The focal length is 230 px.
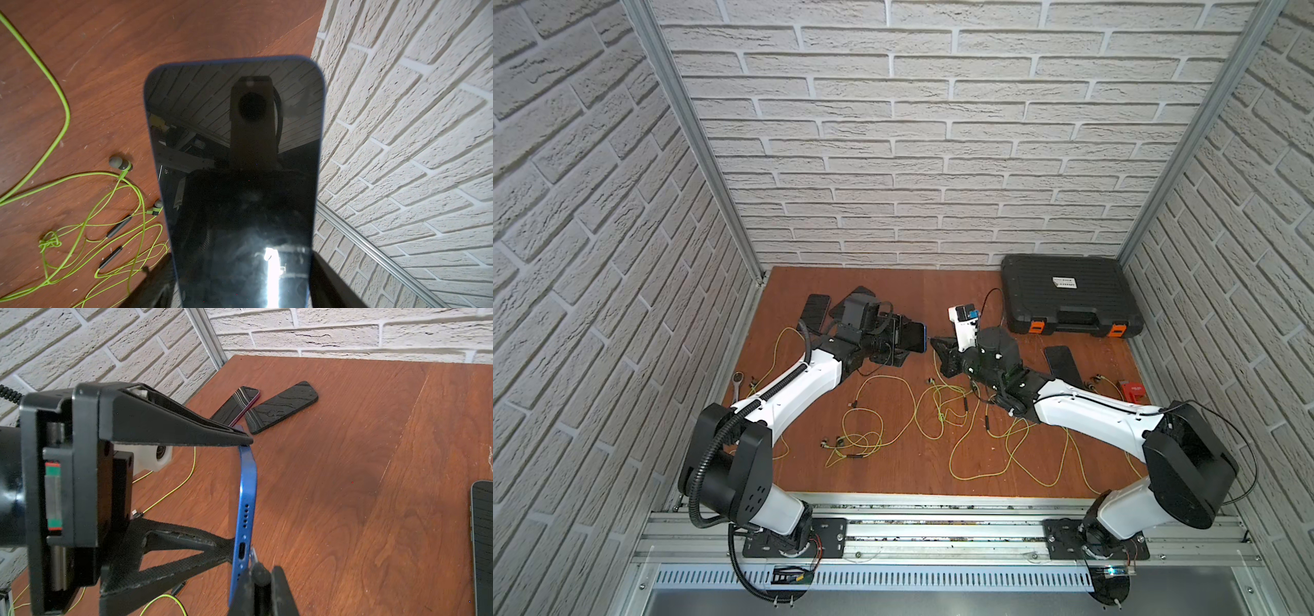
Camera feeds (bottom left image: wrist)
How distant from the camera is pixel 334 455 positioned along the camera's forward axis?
1.132 feet

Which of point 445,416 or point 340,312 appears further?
point 340,312

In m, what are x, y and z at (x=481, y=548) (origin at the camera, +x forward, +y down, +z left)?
(0.212, 0.077, -0.225)

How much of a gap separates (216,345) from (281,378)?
0.968ft

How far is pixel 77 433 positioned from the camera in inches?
4.12

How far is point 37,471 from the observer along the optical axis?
10.6 centimetres

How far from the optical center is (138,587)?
13.9cm

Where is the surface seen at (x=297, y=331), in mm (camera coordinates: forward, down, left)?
(507, -275, -115)

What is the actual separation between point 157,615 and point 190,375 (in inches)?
22.13

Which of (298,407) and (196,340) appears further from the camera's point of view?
(196,340)

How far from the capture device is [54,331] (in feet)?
1.540

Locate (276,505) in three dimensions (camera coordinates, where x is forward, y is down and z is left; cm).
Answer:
(33.7, 5.7, -4.4)

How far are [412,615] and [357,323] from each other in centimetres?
42.7

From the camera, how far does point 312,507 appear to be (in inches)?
12.34

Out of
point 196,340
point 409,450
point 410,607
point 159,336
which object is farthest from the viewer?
point 196,340

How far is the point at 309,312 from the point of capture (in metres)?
0.458

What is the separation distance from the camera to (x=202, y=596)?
0.309 m

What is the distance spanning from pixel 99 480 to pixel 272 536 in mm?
239

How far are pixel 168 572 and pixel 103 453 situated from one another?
7.3 cm

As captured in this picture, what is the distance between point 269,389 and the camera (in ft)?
1.693

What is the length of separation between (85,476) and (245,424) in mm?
377

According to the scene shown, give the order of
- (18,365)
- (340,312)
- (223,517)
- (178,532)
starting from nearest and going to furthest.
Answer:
(178,532)
(223,517)
(340,312)
(18,365)

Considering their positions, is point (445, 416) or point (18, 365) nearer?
point (445, 416)
